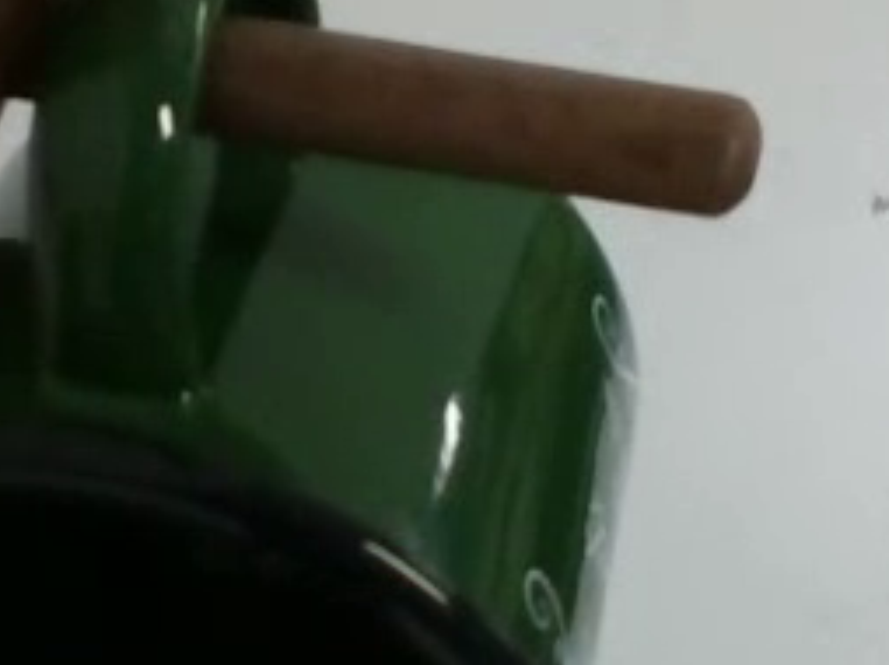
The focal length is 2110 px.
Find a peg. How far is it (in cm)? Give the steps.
Location: (498, 120)
Edge pixels: (218, 78), (758, 162)
Apparent size = √((758 - 218)² + (162 - 78)²) = 546 px
Actual size ≈ 4.4 cm
Distance = focal length × actual size / apparent size = 2110 × 4.4 / 546 = 17.0 cm
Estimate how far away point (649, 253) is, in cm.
41.4
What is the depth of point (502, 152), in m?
0.171
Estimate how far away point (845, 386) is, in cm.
42.0
